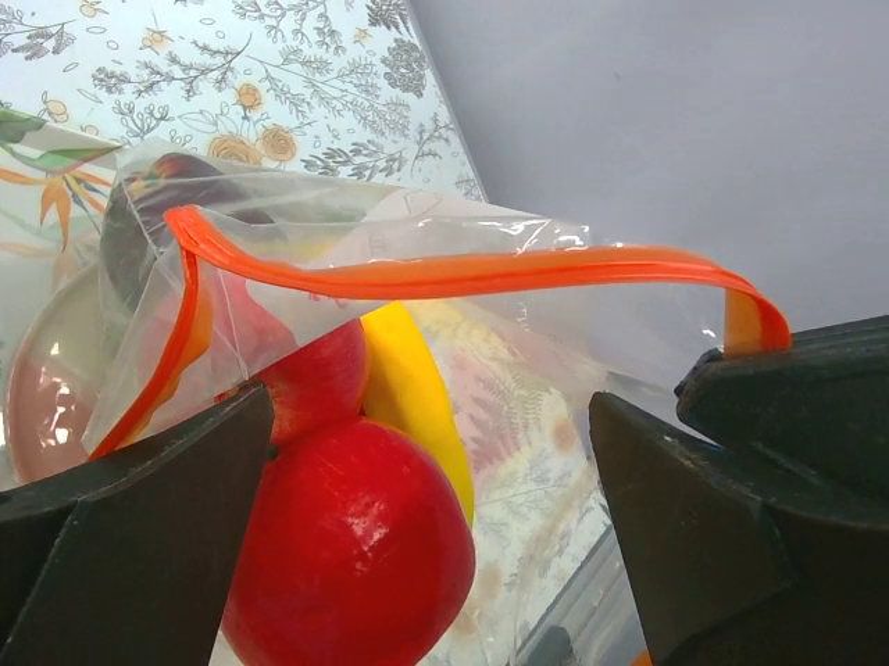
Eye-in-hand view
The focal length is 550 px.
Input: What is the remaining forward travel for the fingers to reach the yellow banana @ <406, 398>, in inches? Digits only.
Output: 1.6
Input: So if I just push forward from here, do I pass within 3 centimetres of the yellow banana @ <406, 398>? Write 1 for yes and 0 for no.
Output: 0
